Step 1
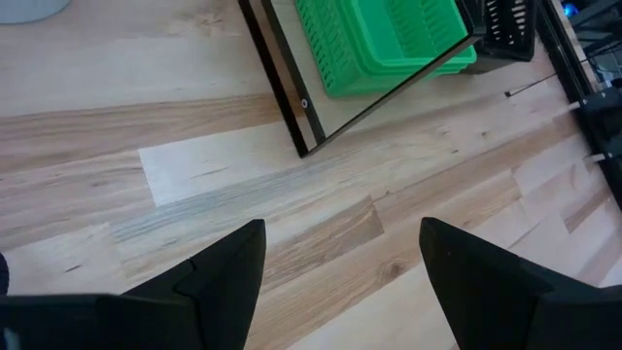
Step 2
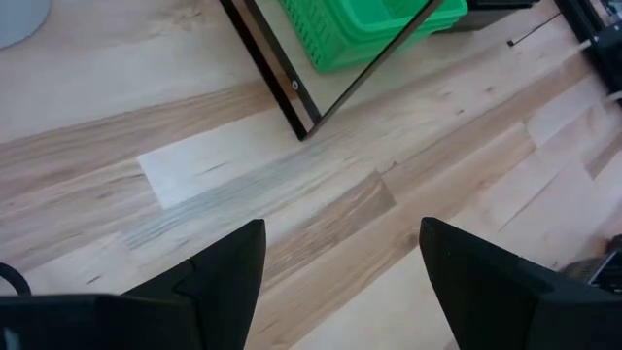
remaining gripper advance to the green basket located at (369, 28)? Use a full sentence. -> In the gripper's forward direction, the gap from the tips to the green basket located at (369, 28) measures 4.6 inches.
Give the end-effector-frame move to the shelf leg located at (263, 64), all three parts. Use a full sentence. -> Using the gripper's own axes, the move from the fingertips to the shelf leg located at (263, 64) is 2.3 inches to the left, 2.2 inches up and 8.3 inches forward.
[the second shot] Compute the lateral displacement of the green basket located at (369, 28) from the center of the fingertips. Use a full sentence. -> The lateral offset of the green basket located at (369, 28) from the gripper fingertips is 0.9 inches to the right.
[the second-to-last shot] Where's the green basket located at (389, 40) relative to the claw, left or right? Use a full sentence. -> With respect to the fingers, the green basket located at (389, 40) is located on the right.
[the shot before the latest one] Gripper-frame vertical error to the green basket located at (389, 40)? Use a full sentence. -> According to the wrist camera, the green basket located at (389, 40) sits relative to the claw's center line at 3.0 inches up.
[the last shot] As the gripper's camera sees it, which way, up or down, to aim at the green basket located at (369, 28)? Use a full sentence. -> As shown by the wrist cam, the gripper reaches the green basket located at (369, 28) in aim by moving up.
